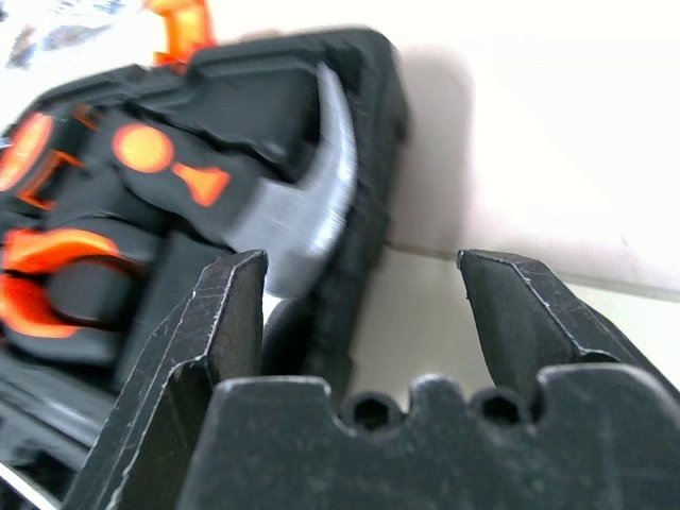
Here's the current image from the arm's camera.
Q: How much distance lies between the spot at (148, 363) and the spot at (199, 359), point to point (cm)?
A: roughly 0.8 centimetres
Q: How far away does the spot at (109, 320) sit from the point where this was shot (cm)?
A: I'd estimate 14.3 centimetres.
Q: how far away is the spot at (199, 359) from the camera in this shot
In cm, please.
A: 6.0 centimetres from the camera.
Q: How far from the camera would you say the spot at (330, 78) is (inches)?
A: The depth is 5.2 inches.
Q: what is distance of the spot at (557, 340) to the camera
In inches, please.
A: 2.6 inches.
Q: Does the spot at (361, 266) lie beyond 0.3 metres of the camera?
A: no
